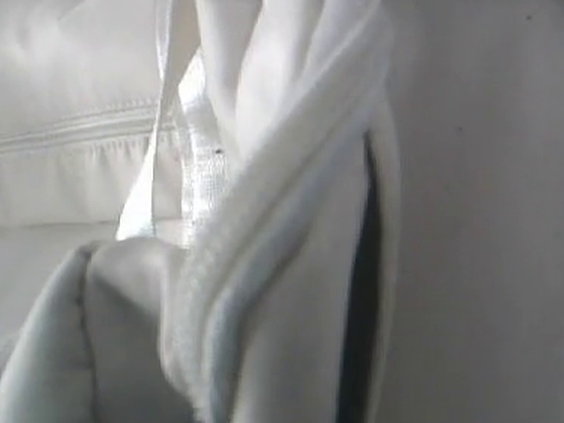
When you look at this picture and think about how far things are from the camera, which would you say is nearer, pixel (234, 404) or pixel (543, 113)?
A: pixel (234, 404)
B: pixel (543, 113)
A
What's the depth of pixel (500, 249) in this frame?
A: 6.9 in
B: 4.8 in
A
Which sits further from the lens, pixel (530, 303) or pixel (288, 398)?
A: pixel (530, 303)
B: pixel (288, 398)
A
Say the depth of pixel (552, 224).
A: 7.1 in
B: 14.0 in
A
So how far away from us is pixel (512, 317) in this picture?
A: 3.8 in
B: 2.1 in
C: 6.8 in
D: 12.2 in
C
